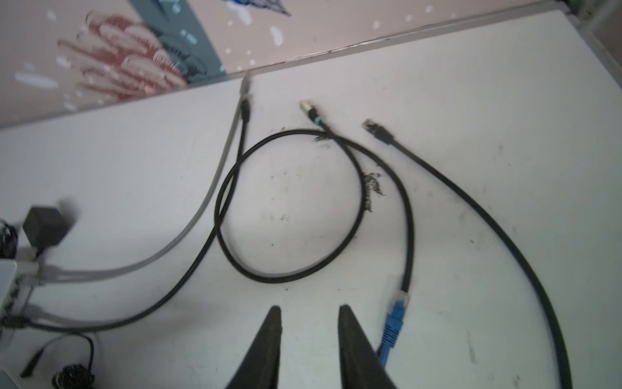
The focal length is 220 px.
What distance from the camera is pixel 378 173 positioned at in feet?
0.86

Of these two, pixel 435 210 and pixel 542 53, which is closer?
pixel 435 210

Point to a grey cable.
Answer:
(201, 210)

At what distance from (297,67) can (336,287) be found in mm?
316

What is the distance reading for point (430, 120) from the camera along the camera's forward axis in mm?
273

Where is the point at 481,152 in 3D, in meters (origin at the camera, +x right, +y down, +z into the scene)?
(0.192, -0.041, 0.244)

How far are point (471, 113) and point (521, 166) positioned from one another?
7.7 cm

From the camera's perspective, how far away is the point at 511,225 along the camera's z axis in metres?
0.21

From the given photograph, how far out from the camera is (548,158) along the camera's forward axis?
0.746ft

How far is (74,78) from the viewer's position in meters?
0.42

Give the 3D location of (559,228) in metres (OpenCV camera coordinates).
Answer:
(0.233, 0.033, 0.203)

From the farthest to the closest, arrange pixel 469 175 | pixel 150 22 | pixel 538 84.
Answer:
pixel 150 22 > pixel 538 84 > pixel 469 175

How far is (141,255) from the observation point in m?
0.28

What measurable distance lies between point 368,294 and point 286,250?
0.10 m

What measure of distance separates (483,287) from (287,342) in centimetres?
18.9

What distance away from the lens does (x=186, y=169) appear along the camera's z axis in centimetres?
32.4

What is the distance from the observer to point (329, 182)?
0.27 meters

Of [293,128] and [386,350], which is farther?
[293,128]
